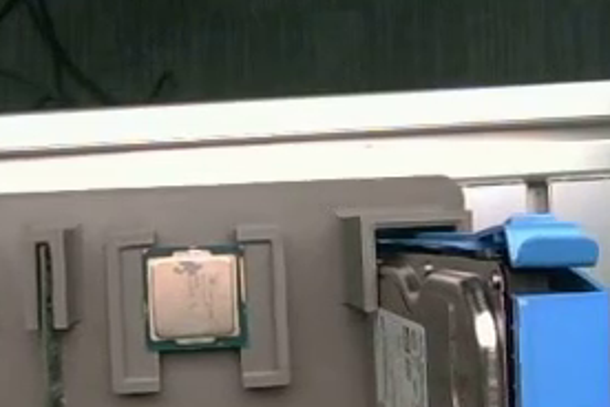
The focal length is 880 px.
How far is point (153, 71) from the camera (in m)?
1.172
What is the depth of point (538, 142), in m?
0.343
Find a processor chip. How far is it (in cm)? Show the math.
Position in the image: (195, 297)
Endpoints: (146, 297), (244, 297)
Span in the image = 244 - 146 = 98 px
Real span ~ 3.5 cm
Distance from the camera = focal length * real span / span in the image = 880 * 3.5 / 98 = 31.4 cm
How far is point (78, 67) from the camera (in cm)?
117.0
